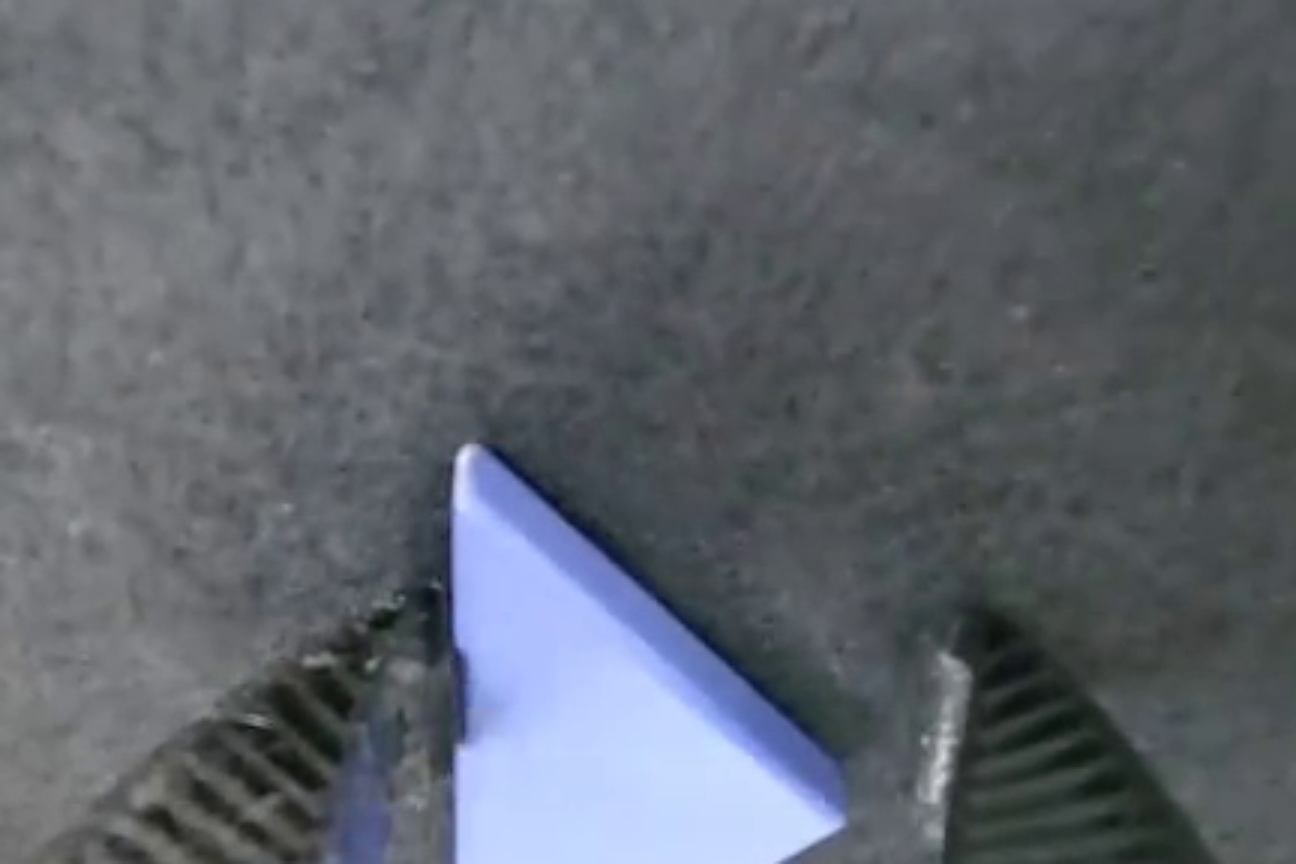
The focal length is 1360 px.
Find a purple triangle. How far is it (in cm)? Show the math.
Position in the image: (631, 781)
Endpoints: (464, 736), (800, 733)
Size in pixels = sqrt((800 - 464)^2 + (736 - 733)^2) = 336 px
Actual size: about 3.0 cm
Depth = focal length * actual size / size in pixels = 1360 * 3.0 / 336 = 12.1 cm
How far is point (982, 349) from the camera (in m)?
0.101
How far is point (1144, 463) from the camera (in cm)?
10.6
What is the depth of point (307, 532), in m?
0.114
